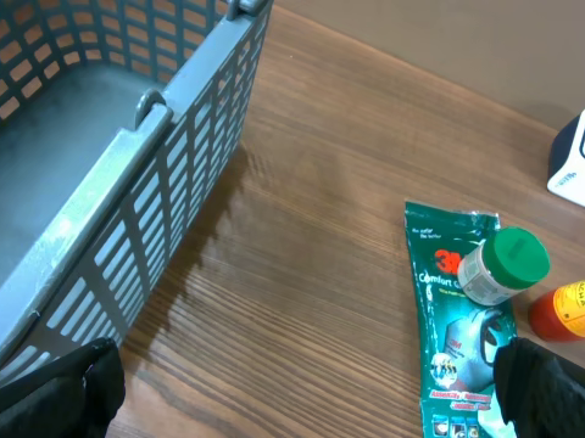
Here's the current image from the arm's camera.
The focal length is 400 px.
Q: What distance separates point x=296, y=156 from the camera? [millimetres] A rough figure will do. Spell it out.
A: five hundred thirty-nine millimetres
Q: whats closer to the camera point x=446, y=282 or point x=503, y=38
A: point x=446, y=282
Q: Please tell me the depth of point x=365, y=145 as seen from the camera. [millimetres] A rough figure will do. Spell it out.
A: five hundred seventy millimetres
